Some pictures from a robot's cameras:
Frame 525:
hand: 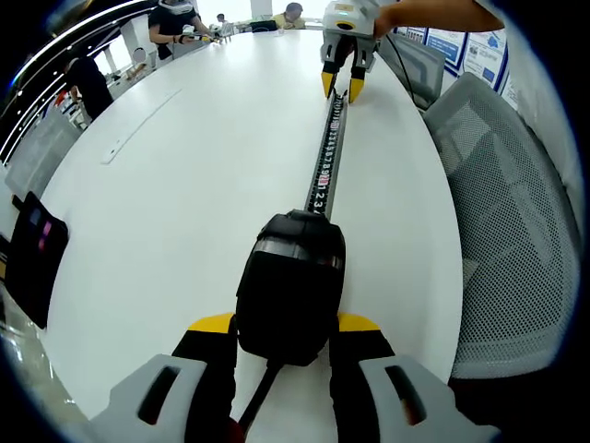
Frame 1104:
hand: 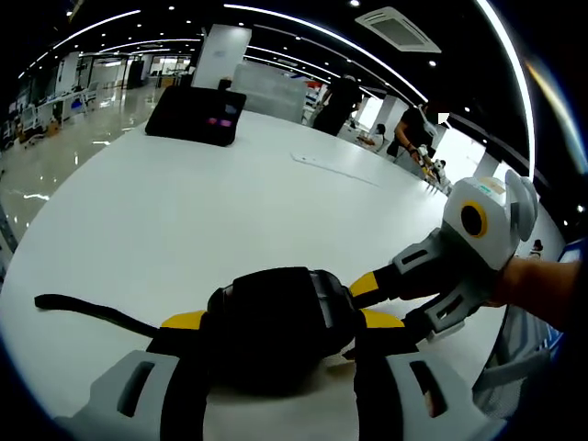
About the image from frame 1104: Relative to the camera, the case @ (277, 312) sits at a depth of 77 millimeters.
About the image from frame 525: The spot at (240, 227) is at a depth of 188 millimeters.
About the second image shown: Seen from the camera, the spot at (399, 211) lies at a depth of 488 millimeters.
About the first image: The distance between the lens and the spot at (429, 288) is 154 millimeters.
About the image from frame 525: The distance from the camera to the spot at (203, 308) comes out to 152 millimeters.
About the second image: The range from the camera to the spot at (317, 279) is 89 millimeters.
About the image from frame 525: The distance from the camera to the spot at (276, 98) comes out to 306 millimeters.
